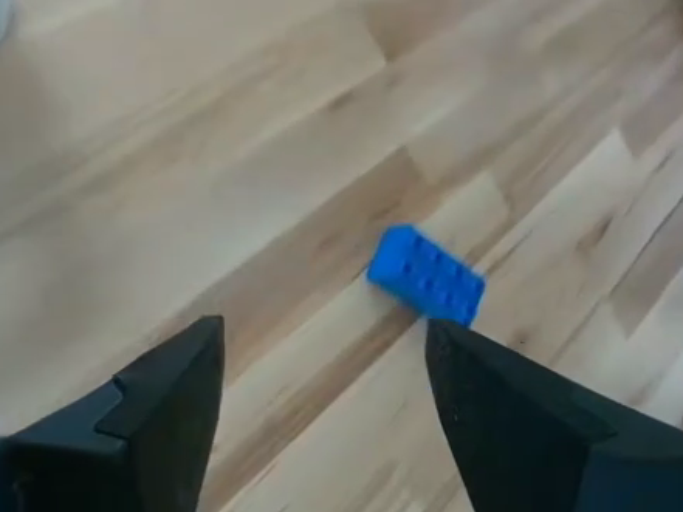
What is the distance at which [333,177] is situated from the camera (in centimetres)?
27.0

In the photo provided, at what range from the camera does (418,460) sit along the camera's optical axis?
0.286 metres

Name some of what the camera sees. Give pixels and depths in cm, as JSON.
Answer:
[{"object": "blue block", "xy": [426, 274], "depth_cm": 27.1}]

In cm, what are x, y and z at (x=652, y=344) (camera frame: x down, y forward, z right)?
(6.7, 40.6, 23.5)

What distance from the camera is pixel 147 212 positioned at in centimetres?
21.9

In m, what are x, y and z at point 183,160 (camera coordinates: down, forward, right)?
(-0.045, 0.229, -0.074)

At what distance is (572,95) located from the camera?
1.251ft

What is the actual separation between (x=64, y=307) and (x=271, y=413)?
0.108 metres

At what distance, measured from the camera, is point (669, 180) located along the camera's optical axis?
1.434 feet

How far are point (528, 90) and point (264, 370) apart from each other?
0.263 meters

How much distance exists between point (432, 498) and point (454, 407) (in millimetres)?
224

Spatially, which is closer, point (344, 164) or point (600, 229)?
point (344, 164)

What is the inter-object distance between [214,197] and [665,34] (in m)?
0.430

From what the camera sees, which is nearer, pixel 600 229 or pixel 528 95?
pixel 528 95

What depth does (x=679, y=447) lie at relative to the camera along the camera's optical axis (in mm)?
61

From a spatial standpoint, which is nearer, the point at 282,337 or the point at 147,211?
the point at 147,211

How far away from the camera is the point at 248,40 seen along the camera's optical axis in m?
0.251

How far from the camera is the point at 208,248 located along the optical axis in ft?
0.762
